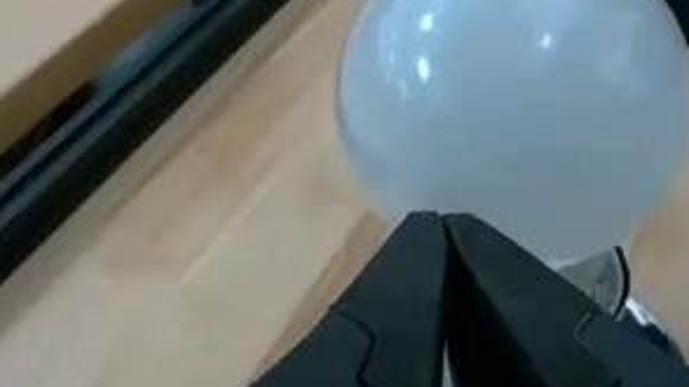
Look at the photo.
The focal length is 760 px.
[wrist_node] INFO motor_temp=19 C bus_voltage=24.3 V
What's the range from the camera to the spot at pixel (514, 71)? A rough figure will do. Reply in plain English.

In this image, the depth of the spot at pixel (514, 71) is roughly 11 centimetres.

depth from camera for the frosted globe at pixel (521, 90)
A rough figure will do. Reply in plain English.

Looking through the camera, the frosted globe at pixel (521, 90) is about 11 centimetres away.

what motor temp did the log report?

19 C

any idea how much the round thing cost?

Can't tell its price from a photo.

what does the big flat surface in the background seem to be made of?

It looks like light-colored wood.

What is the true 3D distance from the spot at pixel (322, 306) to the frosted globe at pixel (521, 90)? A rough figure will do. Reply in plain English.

Between the spot at pixel (322, 306) and the frosted globe at pixel (521, 90), the distance is 16 centimetres.

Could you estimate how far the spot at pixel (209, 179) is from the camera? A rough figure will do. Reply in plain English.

From the lens, the spot at pixel (209, 179) is about 31 centimetres away.

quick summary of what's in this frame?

A black gripper is next to a shiny, whitish round object that looks like a balloon or globe, over a light wood-look surface with a dark strip at the upper left.

